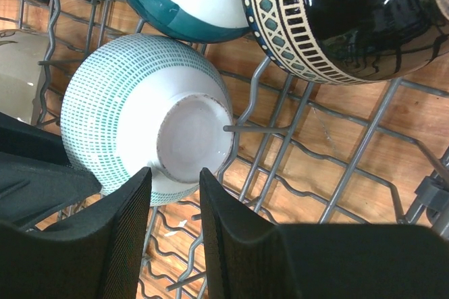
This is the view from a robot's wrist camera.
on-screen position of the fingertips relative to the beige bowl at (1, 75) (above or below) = below
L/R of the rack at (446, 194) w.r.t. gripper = right
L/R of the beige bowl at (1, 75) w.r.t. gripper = left
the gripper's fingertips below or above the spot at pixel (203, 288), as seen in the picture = above
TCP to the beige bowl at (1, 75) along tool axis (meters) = 0.105
